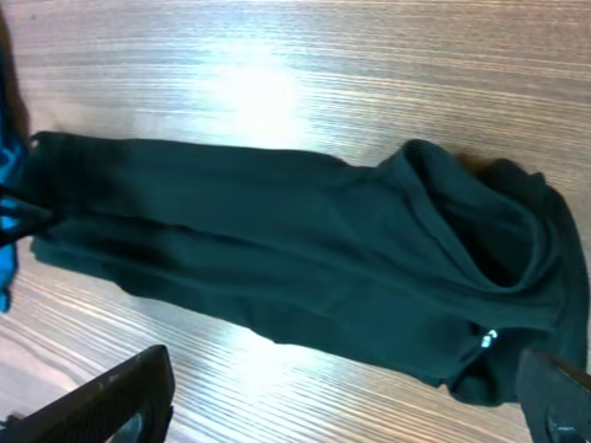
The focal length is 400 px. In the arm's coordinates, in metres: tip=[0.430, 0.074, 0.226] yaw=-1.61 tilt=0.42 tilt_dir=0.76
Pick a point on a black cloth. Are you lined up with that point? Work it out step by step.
Black cloth: pixel (395, 260)
Where the gripper would land: (440, 234)
Error right in the image ~ -0.035 m
Error up in the image ~ -0.024 m
Image right, in the arm's axes = (cos(yaw), sin(yaw)) = (cos(-1.61), sin(-1.61)) = (-0.039, -0.999)
Image up, in the arm's axes = (-sin(yaw), cos(yaw)) = (0.999, -0.039)
Move = error right * image right + error up * image up = -0.035 * (-0.039, -0.999) + (-0.024) * (0.999, -0.039) = (-0.023, 0.036) m
Goal = tip + move = (0.430, 0.074) + (-0.023, 0.036) = (0.407, 0.110) m
Length of the move = sqrt((-0.023)**2 + 0.036**2) = 0.043 m
Lined up (within 0.02 m)? 0.043 >= 0.02, so no
